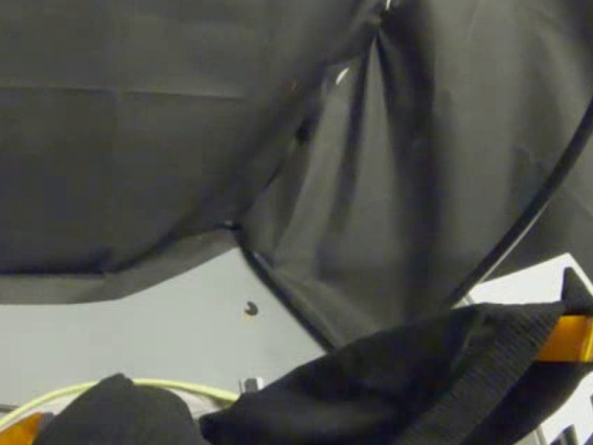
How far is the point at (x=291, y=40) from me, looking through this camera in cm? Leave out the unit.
92.9
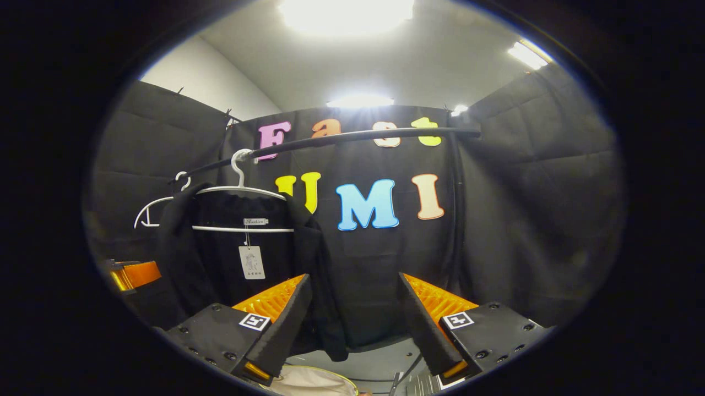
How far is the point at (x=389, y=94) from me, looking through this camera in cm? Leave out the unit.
266.4
